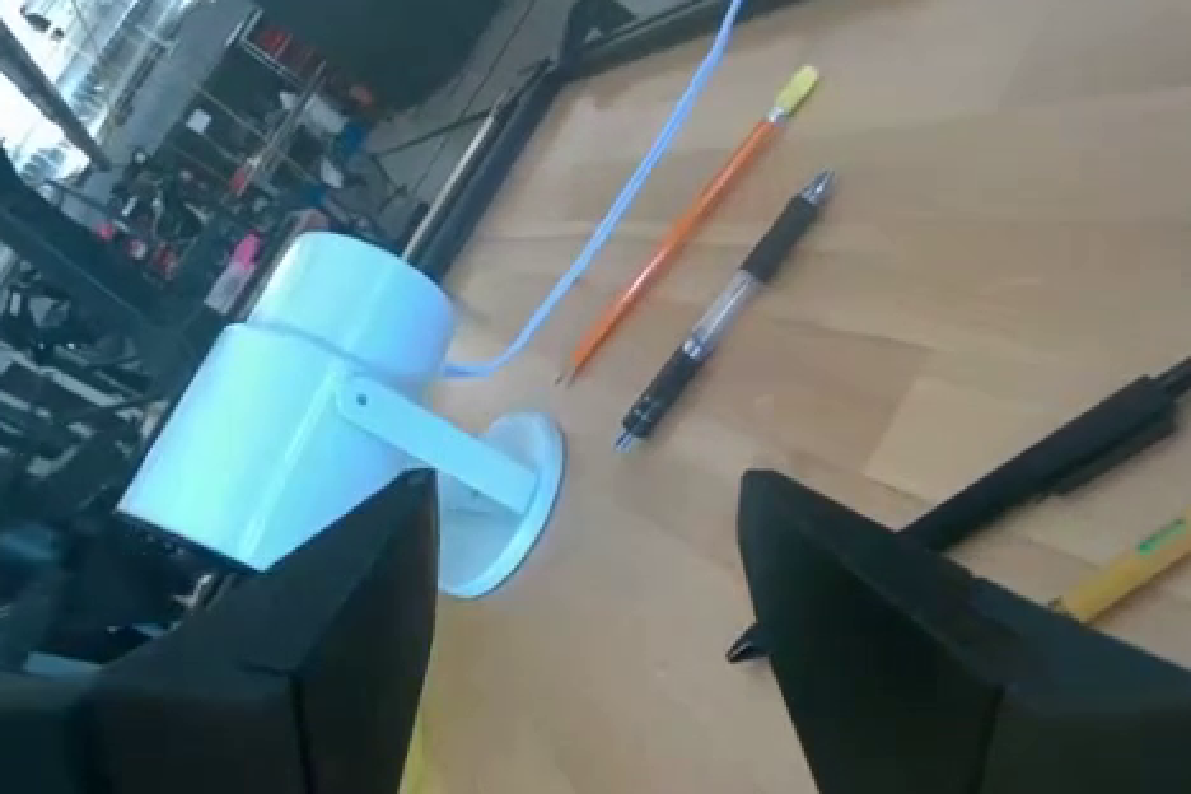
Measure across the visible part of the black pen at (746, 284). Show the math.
Physical span ≈ 14.7 cm
Opposite edges: (621, 449), (831, 174)
Span in the image = √((831 − 621)² + (449 − 174)²) = 346 px
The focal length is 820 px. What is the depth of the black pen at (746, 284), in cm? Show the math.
Distance = focal length × physical span ÷ span in the image = 820 × 14.7 ÷ 346 = 34.8 cm
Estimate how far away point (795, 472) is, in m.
0.279
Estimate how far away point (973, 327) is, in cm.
25.1
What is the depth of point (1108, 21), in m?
0.269
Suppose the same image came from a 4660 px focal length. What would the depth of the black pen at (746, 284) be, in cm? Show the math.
Distance = focal length × physical span ÷ span in the image = 4660 × 14.7 ÷ 346 = 198.0 cm
